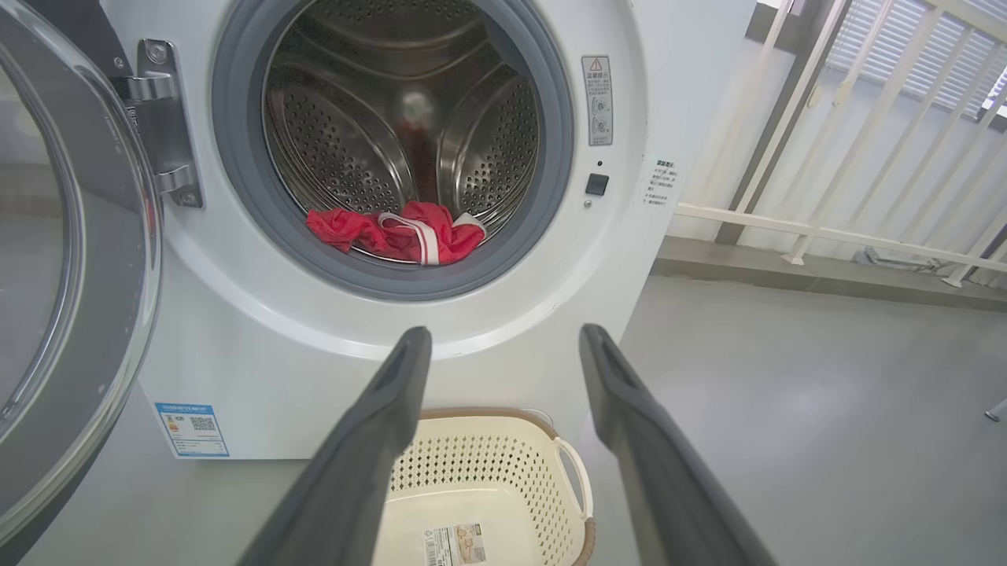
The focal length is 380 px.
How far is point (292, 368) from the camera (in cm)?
47.3
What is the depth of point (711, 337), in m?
1.158
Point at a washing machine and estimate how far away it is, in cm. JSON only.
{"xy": [232, 115], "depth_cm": 33.5}
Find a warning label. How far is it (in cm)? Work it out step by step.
Location: (595, 61)
Opposite edges: (595, 56), (602, 144)
Size in pixels = √((602 − 595)² + (144 − 56)²) = 88 px
Real size ≈ 8.3 cm
Distance from the camera = focal length × real size / size in pixels = 380 × 8.3 / 88 = 35.8 cm
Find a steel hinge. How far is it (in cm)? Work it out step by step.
Location: (148, 91)
Opposite edges: (139, 43), (167, 195)
Size in pixels = √((167 − 139)² + (195 − 43)²) = 155 px
Real size ≈ 12.5 cm
Distance from the camera = focal length × real size / size in pixels = 380 × 12.5 / 155 = 30.6 cm
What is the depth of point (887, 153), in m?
1.494
